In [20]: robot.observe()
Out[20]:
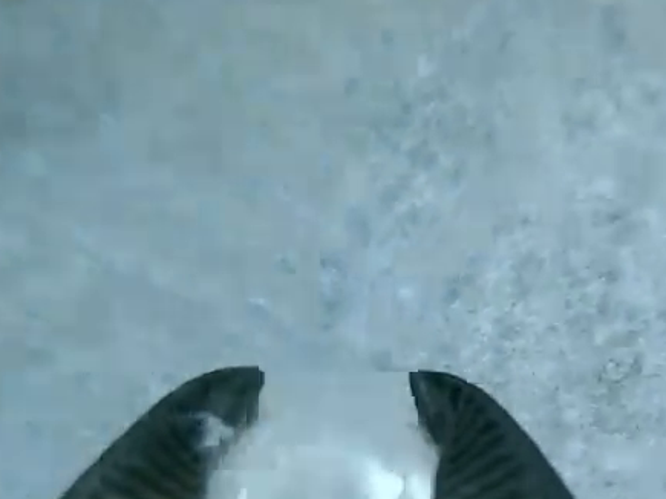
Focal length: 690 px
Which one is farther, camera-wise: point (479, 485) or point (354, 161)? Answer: Point (354, 161).
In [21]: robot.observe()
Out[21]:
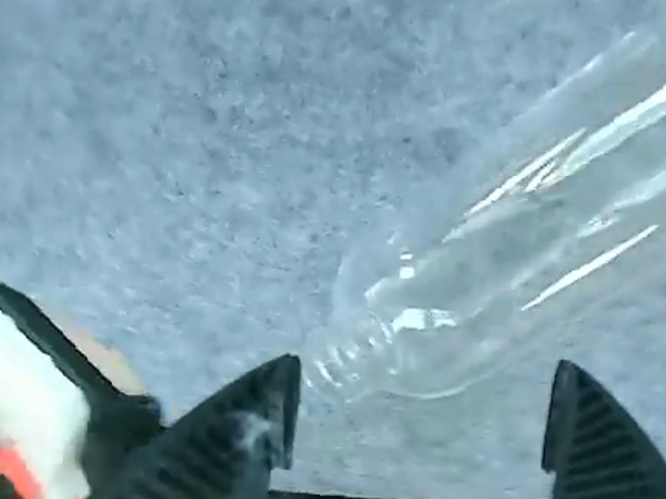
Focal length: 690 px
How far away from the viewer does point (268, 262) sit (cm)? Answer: About 18.8cm.
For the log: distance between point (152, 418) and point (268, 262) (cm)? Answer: About 7.4cm.
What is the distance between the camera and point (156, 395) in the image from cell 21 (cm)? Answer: About 22.0cm.
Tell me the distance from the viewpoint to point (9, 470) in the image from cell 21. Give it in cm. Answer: About 20.5cm.
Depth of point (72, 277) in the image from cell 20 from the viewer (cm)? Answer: About 20.7cm.
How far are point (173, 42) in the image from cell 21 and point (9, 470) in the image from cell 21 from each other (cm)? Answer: About 13.2cm.
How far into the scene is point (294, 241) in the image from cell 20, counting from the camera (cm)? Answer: About 20.3cm.
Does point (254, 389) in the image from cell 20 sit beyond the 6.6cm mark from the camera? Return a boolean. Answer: True
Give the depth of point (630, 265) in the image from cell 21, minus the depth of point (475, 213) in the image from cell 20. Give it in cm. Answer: -3.4cm.
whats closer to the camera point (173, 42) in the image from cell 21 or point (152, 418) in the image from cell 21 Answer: Point (173, 42) in the image from cell 21.
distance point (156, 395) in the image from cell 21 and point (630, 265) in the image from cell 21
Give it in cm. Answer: About 14.5cm.
